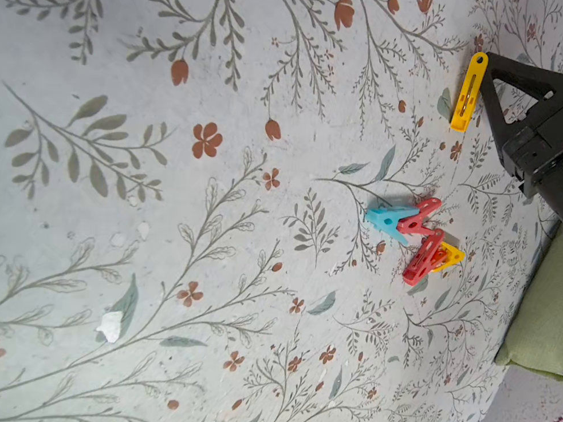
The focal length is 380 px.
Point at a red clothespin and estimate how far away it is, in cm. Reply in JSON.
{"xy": [421, 263], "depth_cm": 35.0}
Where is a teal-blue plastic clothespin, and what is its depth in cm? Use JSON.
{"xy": [387, 216], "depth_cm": 28.7}
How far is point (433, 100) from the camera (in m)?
0.297
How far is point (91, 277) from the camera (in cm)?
17.6
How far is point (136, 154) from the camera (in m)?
0.171
